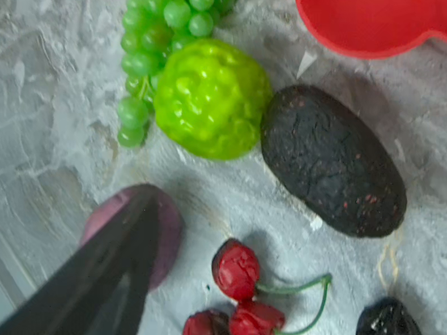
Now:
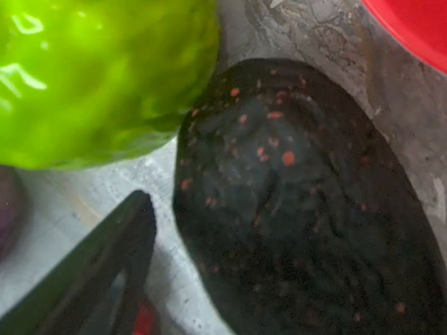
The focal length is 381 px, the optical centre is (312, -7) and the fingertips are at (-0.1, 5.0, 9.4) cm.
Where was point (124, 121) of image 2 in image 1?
[239, 114]
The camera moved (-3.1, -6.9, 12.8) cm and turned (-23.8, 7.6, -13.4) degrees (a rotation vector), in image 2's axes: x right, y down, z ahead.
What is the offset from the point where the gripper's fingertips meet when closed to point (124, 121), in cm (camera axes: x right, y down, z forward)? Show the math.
In image 1: (239, 114)
Lens distortion: small
Corrected for the turn = (239, 114) rotated by (23.8, -7.6, 13.4) degrees = (180, -72)
Shift in y = -72 − 121 = -193 px
Pixels from centre = -72 − (-7) = -65 px
Depth = (focal length × move down − pixels from centre × move ahead) / shift = (381 × (-6.9) − (-65) × 12.8) / (-193) = (-2628.9 − (-832)) / (-193) = -1796.9 / (-193) = 9.3 cm
Right of the camera = (x − centre x) × depth / focal length = (124 − 312) × 9.3 / 381 = -4.6 cm
Down from the camera = (y − centre y) × depth / focal length = (121 − (-7)) × 9.3 / 381 = 3.1 cm
Offset = (right, down, depth) − fingertips = (-4.6, 3.1, 9.3) − (-0.1, 5.0, 9.4) = (-4.5, -1.9, -0.1) cm
Between the fingers? no
